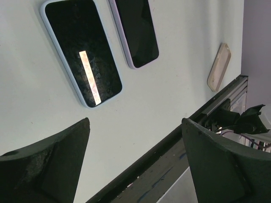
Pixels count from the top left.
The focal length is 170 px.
Lateral shift needed to align the end effector with the blue-edged phone at (82,55)? I need it in inches.

Left 2.9 inches.

Along the gripper's pointing direction, how far is the fingertip plane from the blue-edged phone at (82,55)? I need it in inches.

4.5 inches.

What's the fingertip-to-target distance if the target is the lavender-edged phone at (137,31)? I need it in inches.

7.6 inches.

